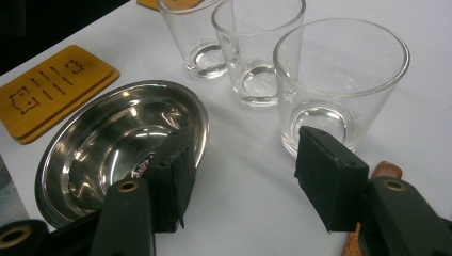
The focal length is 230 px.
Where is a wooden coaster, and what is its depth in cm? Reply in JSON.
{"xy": [46, 93], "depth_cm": 30.4}
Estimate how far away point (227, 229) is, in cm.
16.9
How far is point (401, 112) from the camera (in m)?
0.199
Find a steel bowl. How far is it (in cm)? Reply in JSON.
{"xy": [115, 131], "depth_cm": 22.0}
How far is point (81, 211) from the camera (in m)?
0.166
